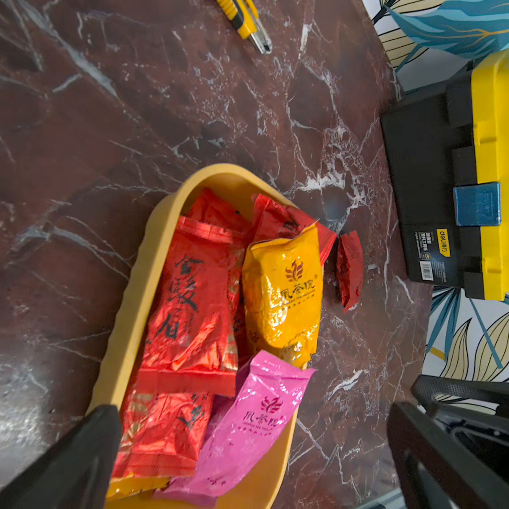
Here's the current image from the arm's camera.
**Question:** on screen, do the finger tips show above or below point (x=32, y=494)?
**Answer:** In the picture, the finger tips are above point (x=32, y=494).

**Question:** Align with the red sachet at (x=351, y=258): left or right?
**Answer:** I'm going with right.

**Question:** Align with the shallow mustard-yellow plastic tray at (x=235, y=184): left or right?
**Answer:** I'm going with left.

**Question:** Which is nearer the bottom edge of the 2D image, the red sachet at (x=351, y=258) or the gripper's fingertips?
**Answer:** The gripper's fingertips are closer to the bottom edge than the red sachet at (x=351, y=258).

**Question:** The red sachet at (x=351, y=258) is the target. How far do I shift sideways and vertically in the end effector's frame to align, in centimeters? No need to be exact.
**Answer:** You'd move 14 centimeters right and 10 centimeters down.

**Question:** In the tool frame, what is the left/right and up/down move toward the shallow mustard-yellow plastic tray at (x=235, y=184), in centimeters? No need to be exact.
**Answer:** Shift 1 centimeter left and 4 centimeters up.

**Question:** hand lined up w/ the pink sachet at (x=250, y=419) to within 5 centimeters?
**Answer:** No

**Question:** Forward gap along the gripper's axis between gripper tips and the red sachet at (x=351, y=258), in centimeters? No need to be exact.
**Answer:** About 29 centimeters along the axis.

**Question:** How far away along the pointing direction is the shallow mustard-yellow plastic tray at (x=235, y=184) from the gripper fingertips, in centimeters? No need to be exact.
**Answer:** 14 centimeters along the approach axis.

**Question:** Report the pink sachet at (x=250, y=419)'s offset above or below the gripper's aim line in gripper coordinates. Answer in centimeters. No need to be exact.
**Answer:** Move 9 centimeters down.

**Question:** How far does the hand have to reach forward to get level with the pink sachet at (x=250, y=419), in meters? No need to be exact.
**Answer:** Estimated 0.06 meters.

